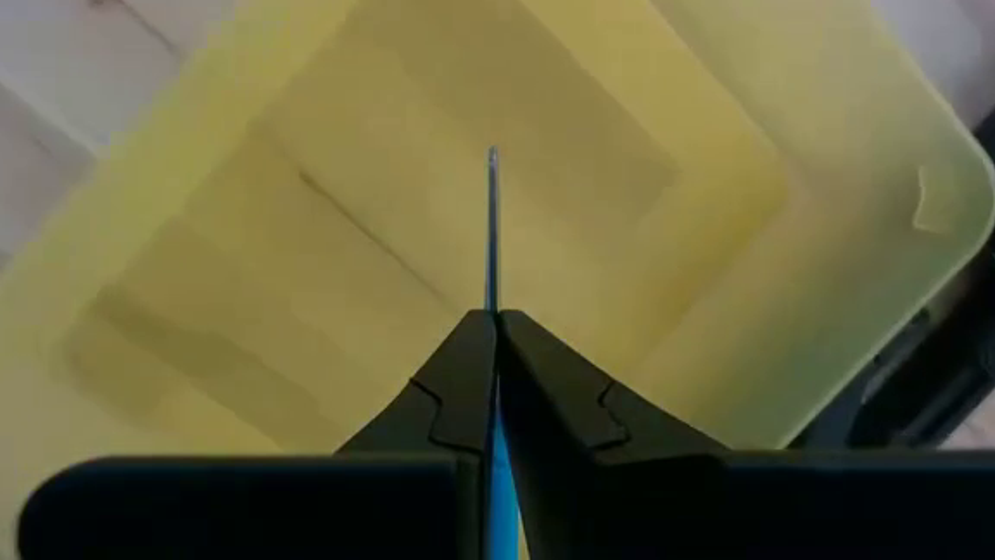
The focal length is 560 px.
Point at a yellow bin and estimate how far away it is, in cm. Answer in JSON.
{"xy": [750, 189], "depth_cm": 21.5}
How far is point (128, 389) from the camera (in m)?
0.20
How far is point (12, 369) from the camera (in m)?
0.20
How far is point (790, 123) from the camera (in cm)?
21.3
